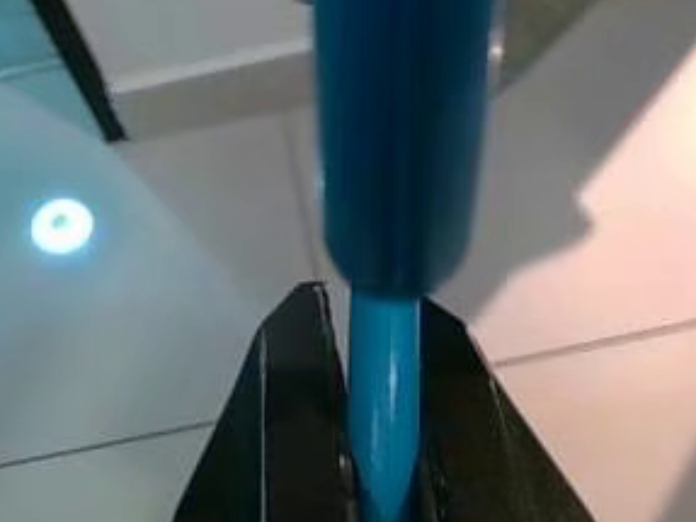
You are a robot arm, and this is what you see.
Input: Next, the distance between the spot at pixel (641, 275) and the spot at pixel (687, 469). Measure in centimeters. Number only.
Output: 18
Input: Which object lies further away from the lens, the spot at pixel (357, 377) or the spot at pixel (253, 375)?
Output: spot at pixel (253, 375)
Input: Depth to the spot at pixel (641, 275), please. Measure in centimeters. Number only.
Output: 96
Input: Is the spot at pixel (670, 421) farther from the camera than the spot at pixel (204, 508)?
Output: yep
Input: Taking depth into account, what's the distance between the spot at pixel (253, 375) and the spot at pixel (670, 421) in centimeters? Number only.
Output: 85
